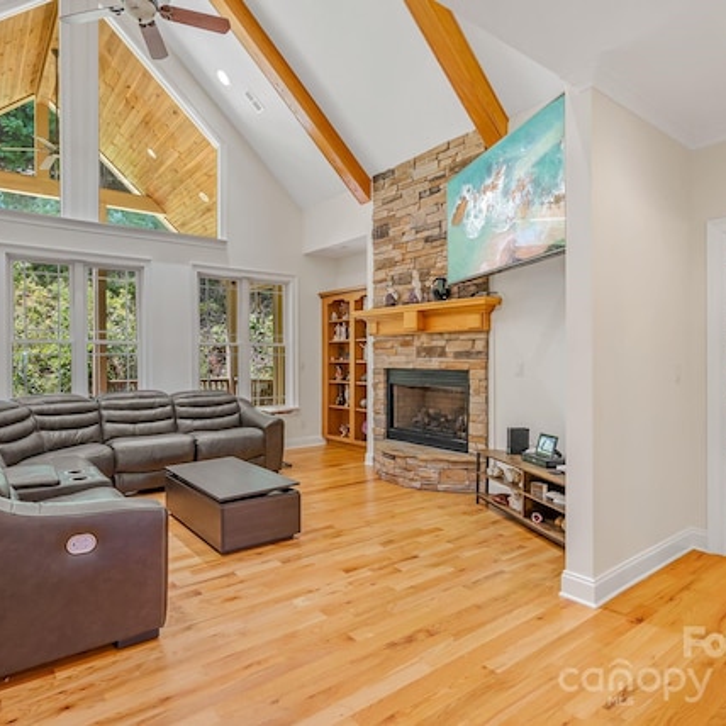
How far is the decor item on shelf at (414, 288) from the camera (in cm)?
533.2
